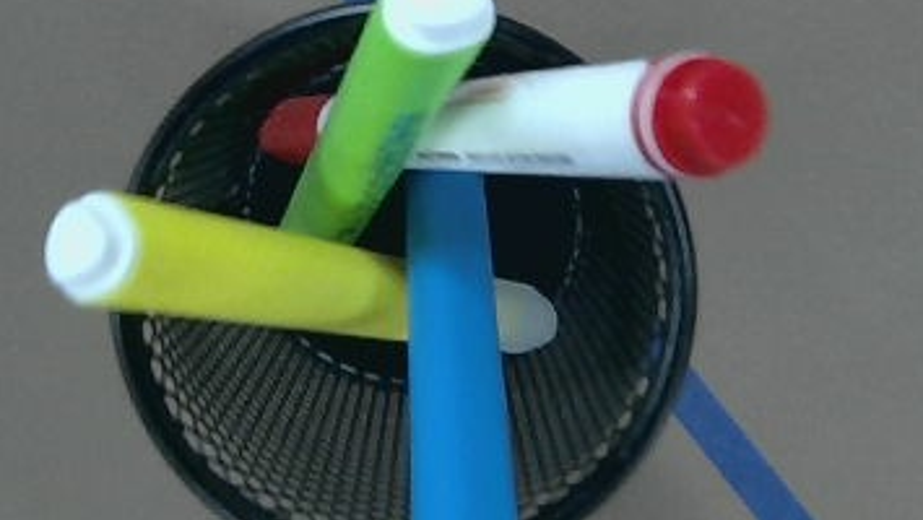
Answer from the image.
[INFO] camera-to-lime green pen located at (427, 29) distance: 15 centimetres
